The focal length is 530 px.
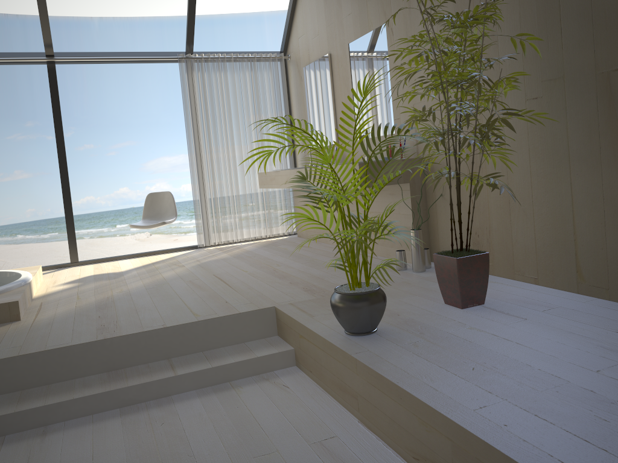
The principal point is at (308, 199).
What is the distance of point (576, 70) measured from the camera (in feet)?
8.60

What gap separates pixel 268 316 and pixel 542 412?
5.75 feet

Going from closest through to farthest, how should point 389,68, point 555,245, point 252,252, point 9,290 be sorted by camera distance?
1. point 555,245
2. point 9,290
3. point 389,68
4. point 252,252

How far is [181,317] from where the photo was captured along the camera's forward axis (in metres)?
3.02

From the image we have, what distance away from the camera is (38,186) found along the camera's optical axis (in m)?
14.4

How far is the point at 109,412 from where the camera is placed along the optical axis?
246 cm

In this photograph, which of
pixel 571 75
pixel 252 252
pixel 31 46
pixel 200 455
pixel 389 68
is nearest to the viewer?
pixel 200 455

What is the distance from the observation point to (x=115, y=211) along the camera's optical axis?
15232mm

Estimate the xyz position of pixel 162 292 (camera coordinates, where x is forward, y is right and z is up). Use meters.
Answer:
(3.74, -1.02, -0.65)

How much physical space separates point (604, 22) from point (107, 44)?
48.8 feet

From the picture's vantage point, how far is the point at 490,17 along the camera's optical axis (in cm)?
235

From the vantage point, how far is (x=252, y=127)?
6.01m

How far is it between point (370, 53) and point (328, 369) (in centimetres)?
286

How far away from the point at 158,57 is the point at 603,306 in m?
4.68

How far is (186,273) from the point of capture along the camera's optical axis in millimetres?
4418

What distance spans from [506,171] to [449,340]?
4.30 feet

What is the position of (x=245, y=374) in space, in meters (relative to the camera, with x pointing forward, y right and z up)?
(2.73, -0.32, -0.90)

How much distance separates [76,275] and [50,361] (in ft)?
7.80

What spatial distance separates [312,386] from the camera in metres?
2.54

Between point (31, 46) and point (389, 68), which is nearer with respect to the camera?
point (389, 68)

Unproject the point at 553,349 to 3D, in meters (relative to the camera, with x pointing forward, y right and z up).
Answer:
(2.03, 0.93, -0.57)

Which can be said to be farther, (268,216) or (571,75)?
(268,216)

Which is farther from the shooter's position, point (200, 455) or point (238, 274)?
point (238, 274)
